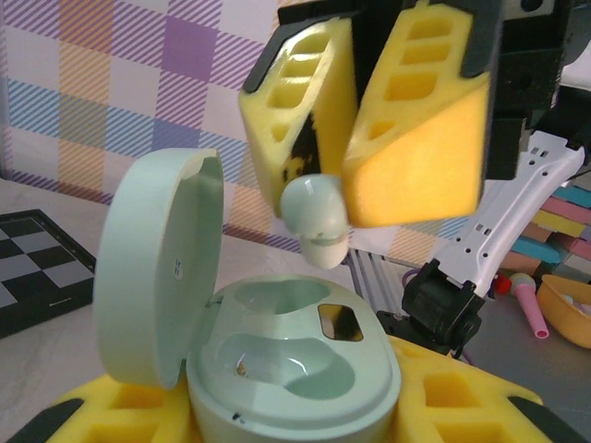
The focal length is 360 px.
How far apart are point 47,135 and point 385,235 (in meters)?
0.705

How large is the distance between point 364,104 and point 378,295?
0.599 metres

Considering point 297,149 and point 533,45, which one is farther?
point 533,45

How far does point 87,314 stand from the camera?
0.425 m

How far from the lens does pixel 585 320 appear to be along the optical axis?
0.664m

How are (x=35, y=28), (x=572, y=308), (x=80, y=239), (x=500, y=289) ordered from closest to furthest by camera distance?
(x=80, y=239), (x=35, y=28), (x=572, y=308), (x=500, y=289)

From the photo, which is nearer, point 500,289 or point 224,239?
point 224,239

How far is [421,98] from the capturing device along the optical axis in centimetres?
8.2

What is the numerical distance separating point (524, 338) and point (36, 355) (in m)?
0.747

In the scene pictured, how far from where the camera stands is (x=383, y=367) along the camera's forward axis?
0.205 feet

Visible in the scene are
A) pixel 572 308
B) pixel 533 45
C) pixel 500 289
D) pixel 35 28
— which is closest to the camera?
pixel 533 45

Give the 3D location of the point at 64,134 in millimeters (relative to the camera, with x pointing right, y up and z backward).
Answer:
(-435, 170, -692)

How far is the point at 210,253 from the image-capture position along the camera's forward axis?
0.307 ft

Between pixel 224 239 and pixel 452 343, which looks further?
pixel 224 239

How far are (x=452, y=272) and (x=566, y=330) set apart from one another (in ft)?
1.493

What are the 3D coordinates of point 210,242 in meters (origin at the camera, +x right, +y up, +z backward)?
(-0.021, -0.005, -0.093)

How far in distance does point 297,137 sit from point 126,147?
71.1 centimetres

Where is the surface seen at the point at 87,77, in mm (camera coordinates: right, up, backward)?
(-367, 264, -650)

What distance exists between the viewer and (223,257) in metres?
0.617

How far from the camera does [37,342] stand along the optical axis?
37.4 cm

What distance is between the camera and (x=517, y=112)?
0.125 m

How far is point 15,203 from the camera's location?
58.9 centimetres

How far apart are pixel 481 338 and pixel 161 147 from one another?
67.8cm
